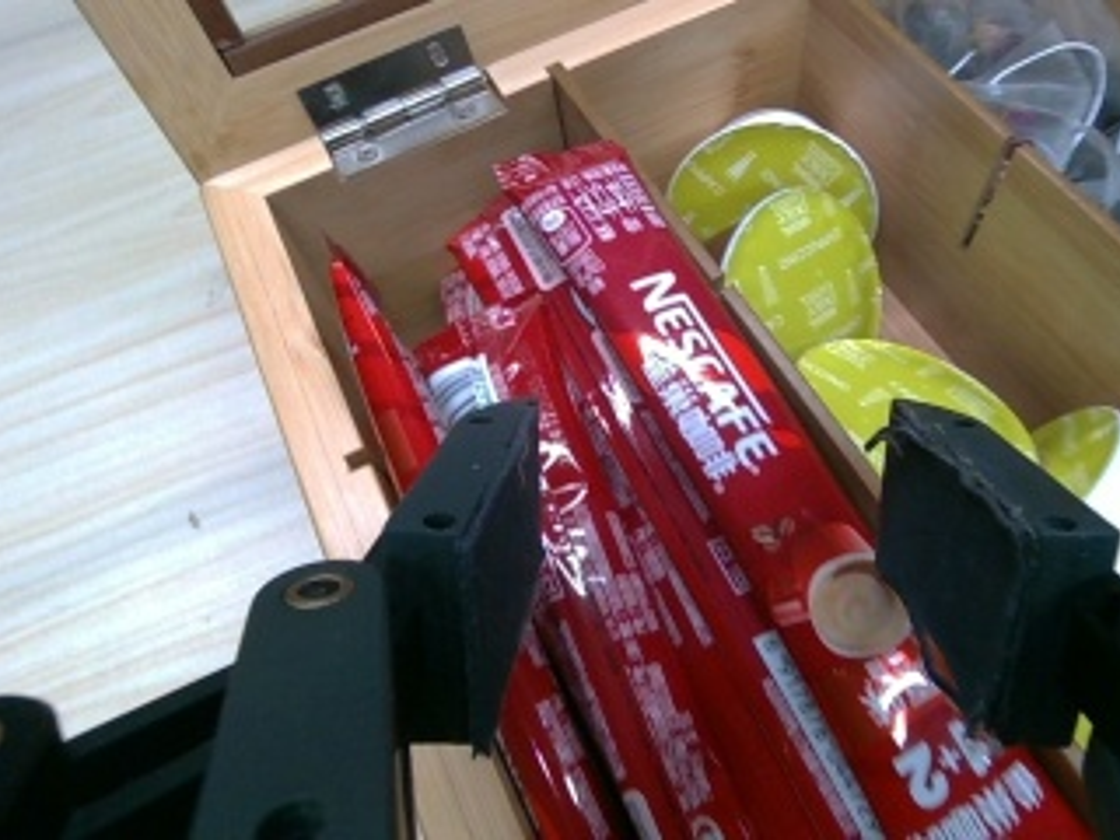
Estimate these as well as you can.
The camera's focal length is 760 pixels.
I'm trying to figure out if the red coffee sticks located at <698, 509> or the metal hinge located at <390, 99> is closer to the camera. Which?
red coffee sticks
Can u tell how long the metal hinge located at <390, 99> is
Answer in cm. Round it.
4
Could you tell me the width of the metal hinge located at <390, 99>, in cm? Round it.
2
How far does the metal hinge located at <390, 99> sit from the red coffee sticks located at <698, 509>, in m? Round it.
0.12
